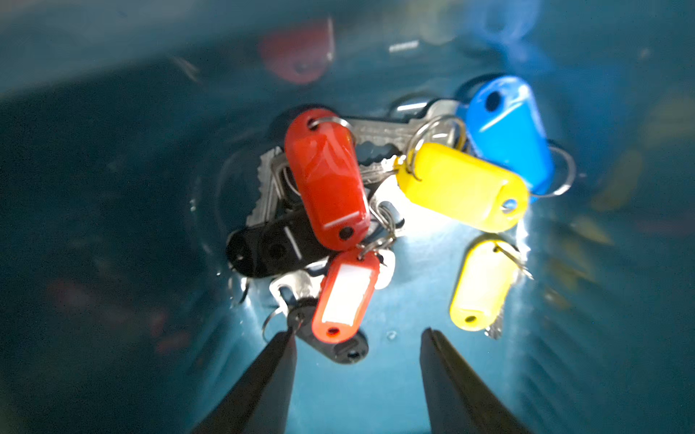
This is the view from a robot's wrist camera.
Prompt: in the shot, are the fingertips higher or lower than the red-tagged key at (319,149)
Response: Lower.

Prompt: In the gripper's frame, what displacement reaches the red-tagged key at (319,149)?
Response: 0.4 inches to the left, 2.7 inches up and 0.6 inches forward.

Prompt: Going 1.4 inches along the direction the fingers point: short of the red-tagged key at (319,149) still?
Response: No.

